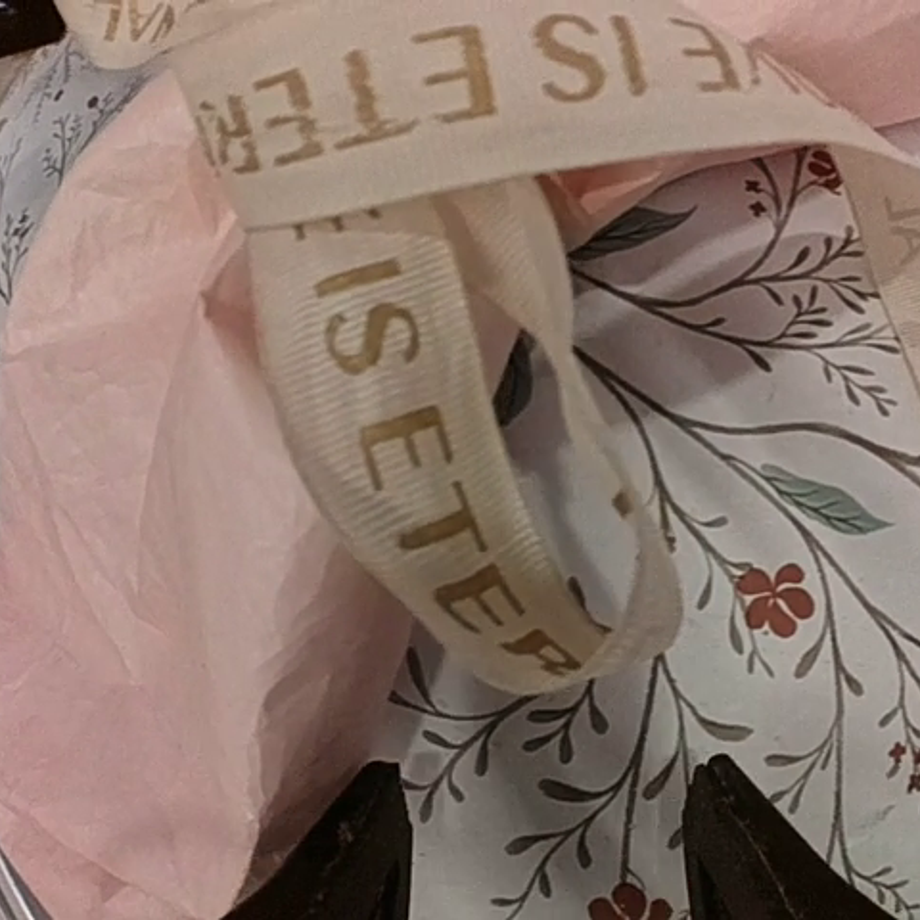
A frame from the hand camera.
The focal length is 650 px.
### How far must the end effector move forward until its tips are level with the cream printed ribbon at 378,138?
About 0.6 centimeters.

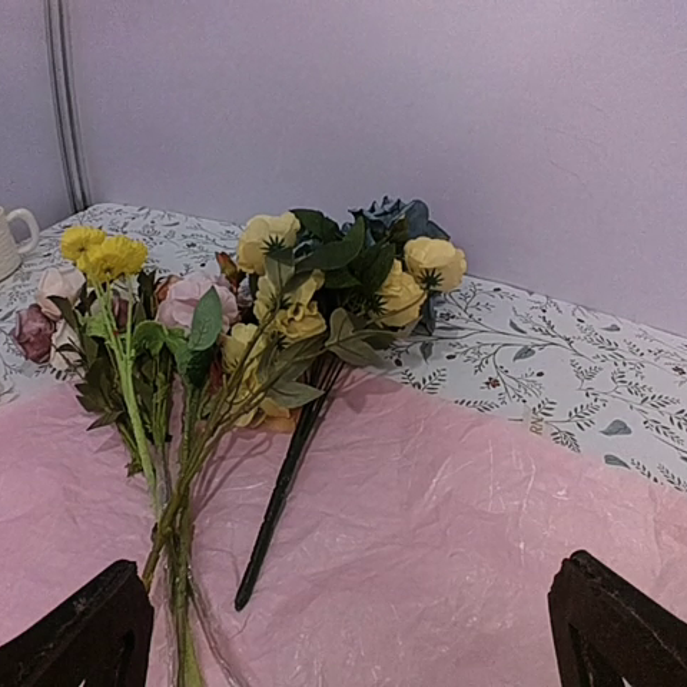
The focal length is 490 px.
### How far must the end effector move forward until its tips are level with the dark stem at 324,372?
About 27.1 centimeters.

